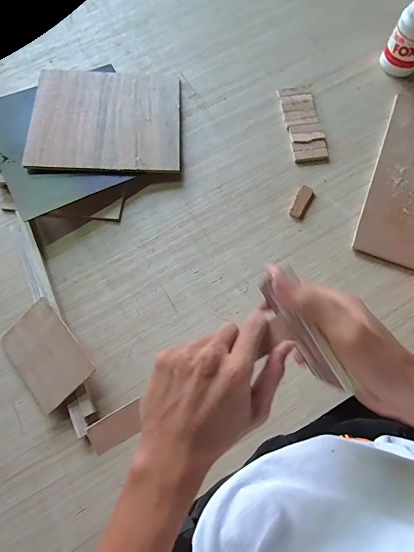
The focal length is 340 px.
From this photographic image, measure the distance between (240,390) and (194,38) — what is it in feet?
2.803

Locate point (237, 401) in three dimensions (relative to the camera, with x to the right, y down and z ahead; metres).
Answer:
(0.023, 0.097, 0.264)

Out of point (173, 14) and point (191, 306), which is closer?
point (191, 306)

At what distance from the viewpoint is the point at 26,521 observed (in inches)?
19.88

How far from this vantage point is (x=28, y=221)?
63.0 cm

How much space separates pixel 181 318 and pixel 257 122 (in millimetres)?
446

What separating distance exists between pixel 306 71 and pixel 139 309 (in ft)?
2.085

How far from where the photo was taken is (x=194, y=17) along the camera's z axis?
0.836 meters

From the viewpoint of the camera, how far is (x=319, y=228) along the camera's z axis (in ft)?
2.098

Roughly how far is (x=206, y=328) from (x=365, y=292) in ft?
0.941

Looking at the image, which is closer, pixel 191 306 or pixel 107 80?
pixel 191 306

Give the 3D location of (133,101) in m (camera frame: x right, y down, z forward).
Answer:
(-0.154, -0.365, 0.716)

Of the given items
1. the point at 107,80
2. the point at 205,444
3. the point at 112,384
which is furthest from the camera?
the point at 107,80

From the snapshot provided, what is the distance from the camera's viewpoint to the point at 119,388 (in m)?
0.556

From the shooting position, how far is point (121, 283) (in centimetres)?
61.5

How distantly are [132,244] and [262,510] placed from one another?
46.1cm

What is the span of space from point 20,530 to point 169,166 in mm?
639

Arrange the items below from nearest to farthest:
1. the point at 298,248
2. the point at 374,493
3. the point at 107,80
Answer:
the point at 374,493, the point at 298,248, the point at 107,80

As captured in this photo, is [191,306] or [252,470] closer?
[252,470]

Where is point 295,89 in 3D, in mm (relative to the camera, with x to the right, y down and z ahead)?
(192, -404, 738)

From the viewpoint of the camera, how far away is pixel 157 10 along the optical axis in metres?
0.831

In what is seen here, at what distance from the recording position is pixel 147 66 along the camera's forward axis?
772mm

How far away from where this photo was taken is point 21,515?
50.4 centimetres
